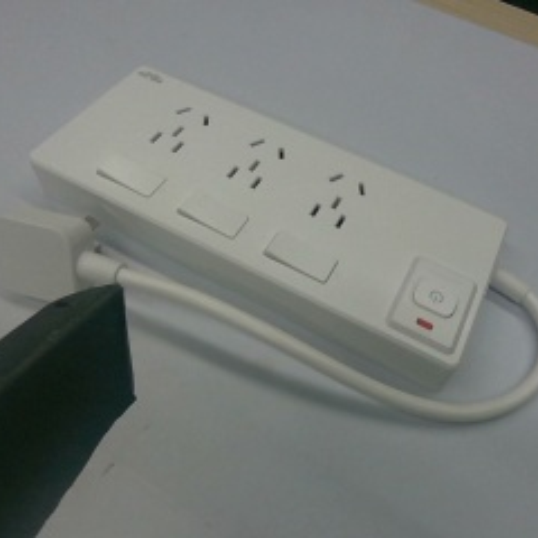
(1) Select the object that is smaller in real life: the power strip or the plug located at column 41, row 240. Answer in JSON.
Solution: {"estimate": "plug"}
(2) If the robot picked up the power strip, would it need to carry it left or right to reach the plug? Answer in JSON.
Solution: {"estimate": "left"}
